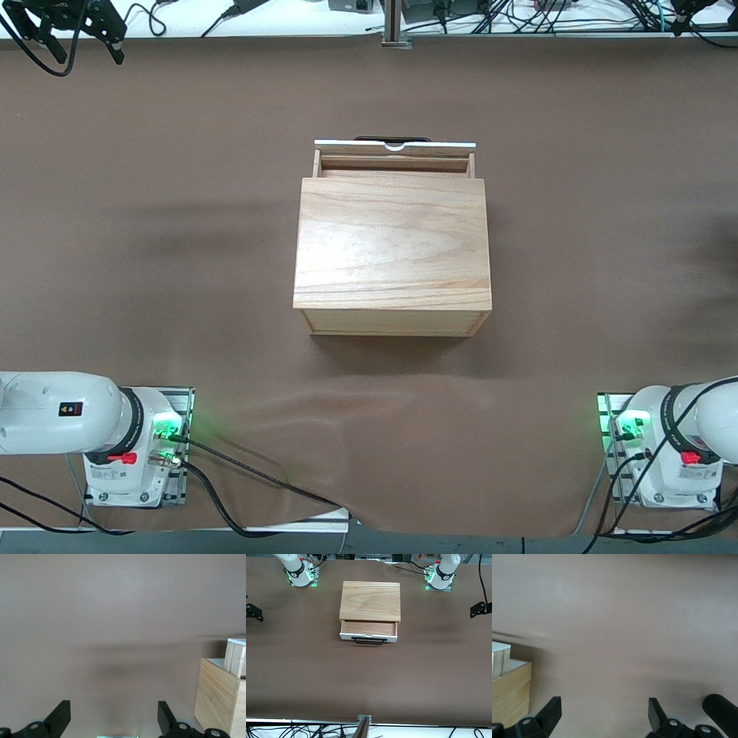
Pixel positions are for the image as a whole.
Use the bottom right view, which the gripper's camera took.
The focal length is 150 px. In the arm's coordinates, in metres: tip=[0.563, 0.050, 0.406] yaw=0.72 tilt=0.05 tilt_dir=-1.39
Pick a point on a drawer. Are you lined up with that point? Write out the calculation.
Drawer: at (500, 657)
Where the gripper would land: (614, 645)
Offset right in the image ≈ -0.327 m
Offset up in the image ≈ -0.011 m
Image right, in the arm's axes = (cos(yaw), sin(yaw)) = (cos(0.72), sin(0.72)) = (0.752, 0.659)
Image up, in the arm's axes = (-sin(yaw), cos(yaw)) = (-0.659, 0.752)
Move = offset right · image right + offset up · image up = -0.327 · (0.752, 0.659) + (-0.011) · (-0.659, 0.752) = (-0.239, -0.224) m
Target = tip + move = (0.563, 0.050) + (-0.239, -0.224) = (0.324, -0.174) m
Distance to move = √((-0.239)² + (-0.224)²) = 0.328 m
Lined up (within 0.02 m)? 0.328 ≥ 0.02, so no
